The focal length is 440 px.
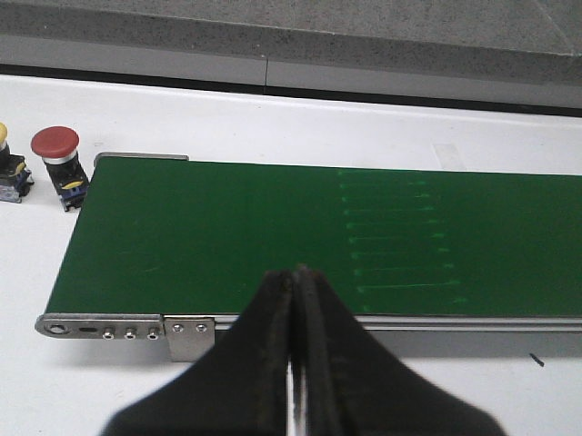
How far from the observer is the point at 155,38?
0.53 metres

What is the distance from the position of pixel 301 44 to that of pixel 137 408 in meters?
0.52

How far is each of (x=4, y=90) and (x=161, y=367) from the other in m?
0.41

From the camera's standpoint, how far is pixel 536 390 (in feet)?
1.18

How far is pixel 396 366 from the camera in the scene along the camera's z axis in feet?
0.24

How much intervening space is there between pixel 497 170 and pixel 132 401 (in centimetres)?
45.6

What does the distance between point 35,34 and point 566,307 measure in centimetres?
60.4

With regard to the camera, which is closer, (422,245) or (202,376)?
(202,376)

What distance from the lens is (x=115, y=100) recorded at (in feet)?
1.80

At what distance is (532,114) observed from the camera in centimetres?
62.0

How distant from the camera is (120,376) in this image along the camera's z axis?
33.6cm

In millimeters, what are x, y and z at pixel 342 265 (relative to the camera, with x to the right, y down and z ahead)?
(39, 52, 341)

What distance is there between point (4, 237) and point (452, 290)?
0.39 meters

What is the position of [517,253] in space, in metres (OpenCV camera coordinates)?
(0.183, 0.045, 0.363)

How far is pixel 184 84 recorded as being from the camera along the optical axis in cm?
58.1

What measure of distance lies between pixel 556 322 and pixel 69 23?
1.851 ft

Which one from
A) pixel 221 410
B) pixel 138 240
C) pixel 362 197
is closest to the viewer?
pixel 221 410

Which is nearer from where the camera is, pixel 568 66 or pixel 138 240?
pixel 138 240

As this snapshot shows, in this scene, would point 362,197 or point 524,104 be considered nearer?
point 362,197

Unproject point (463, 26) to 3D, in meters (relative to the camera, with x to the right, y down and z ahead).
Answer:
(0.215, -0.214, 0.563)

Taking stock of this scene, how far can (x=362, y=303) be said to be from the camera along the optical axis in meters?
0.32

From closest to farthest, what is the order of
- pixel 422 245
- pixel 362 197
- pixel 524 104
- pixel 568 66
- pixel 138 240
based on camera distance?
pixel 138 240 < pixel 422 245 < pixel 362 197 < pixel 568 66 < pixel 524 104

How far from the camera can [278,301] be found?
97 millimetres
